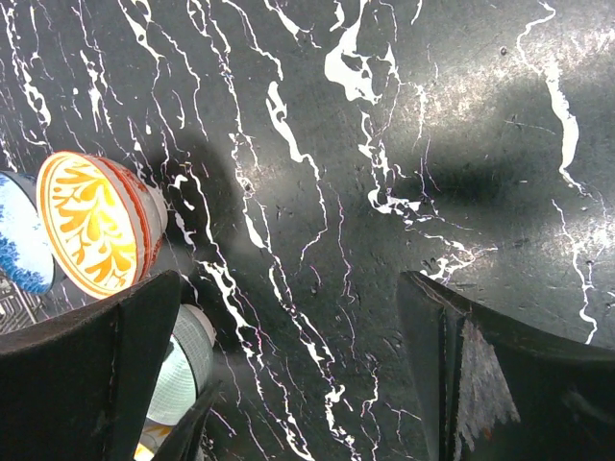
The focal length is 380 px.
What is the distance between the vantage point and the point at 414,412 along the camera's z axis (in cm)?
26.0

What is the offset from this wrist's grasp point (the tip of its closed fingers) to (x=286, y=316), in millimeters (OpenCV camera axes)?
(-8, 46, 139)

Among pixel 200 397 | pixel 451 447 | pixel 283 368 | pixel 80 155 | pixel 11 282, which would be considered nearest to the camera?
pixel 451 447

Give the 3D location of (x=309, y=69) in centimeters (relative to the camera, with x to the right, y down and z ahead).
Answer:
(0.1, -9.7, 22.3)

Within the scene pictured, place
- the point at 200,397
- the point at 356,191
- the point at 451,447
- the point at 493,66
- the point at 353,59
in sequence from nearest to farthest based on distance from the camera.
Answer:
the point at 451,447, the point at 493,66, the point at 353,59, the point at 356,191, the point at 200,397

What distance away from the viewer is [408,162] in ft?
0.695

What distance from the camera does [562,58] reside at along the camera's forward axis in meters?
0.167

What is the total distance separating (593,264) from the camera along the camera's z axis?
0.184 meters

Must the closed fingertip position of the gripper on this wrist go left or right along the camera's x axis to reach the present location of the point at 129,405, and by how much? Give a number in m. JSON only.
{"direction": "left", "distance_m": 0.042}

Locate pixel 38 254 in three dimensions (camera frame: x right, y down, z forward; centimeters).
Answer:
(-27.6, 2.1, 38.3)

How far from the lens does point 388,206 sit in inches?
8.86

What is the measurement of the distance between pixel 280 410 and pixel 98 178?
24.1cm

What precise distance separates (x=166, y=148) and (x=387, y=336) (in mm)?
217

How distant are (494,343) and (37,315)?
1.893 feet

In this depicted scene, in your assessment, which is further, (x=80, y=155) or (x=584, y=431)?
(x=80, y=155)

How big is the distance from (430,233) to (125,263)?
0.239 metres

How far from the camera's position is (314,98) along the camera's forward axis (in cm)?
22.7

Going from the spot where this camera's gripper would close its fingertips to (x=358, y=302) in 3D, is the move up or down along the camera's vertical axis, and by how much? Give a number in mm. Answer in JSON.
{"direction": "down", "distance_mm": 29}

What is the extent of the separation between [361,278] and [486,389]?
167 millimetres

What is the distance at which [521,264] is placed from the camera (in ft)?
0.655

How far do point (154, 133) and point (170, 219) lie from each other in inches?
2.78

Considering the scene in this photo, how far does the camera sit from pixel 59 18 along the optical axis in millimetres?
309

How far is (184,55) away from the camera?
0.858 feet

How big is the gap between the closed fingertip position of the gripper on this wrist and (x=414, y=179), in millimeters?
105

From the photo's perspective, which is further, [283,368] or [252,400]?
[252,400]

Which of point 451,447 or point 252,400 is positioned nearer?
point 451,447

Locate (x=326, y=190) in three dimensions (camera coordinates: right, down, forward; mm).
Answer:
(11, -28, 241)
